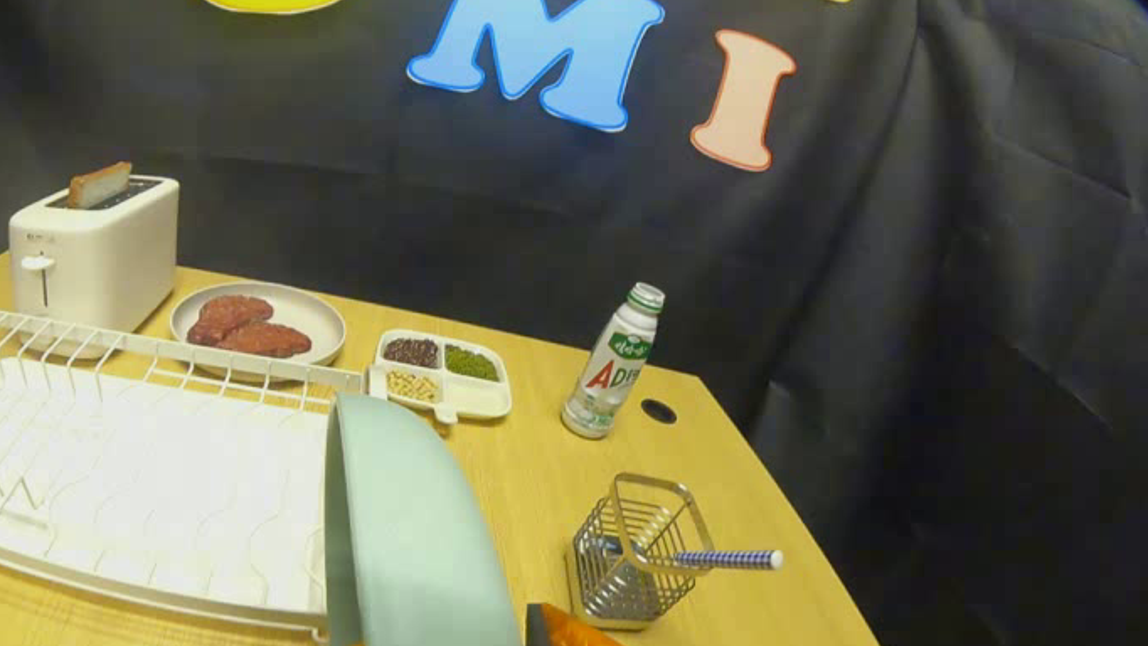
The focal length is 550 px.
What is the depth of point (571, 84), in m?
0.721
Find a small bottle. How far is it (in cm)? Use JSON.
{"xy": [615, 362], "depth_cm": 56.5}
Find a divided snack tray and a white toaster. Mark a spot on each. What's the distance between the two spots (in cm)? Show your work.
Divided snack tray: pixel (443, 374), depth ≈ 62.6 cm
White toaster: pixel (95, 253), depth ≈ 38.3 cm
Gap in the image plane ≈ 32.1 cm
Depth gap = 62.6 − 38.3 = 24.3 cm
Straight-line distance = √(gap in the image plane² + depth gap²) = √(32.1² + 24.3²) = 40.3 cm
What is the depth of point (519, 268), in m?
0.878
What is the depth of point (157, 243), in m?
0.508
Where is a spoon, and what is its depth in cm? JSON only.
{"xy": [724, 557], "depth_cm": 32.0}
